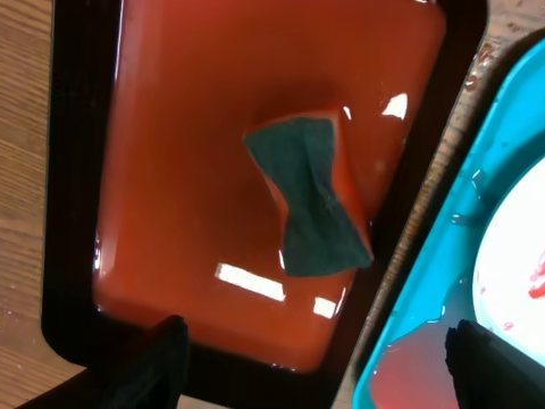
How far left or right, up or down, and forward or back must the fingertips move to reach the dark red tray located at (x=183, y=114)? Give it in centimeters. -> left by 7.9, up by 2.6 and forward by 14.5
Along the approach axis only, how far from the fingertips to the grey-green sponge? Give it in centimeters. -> 10.8
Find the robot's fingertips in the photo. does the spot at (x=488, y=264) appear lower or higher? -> higher
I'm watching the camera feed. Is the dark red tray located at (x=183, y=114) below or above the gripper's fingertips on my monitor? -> above
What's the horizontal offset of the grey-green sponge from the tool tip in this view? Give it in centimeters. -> left by 0.5
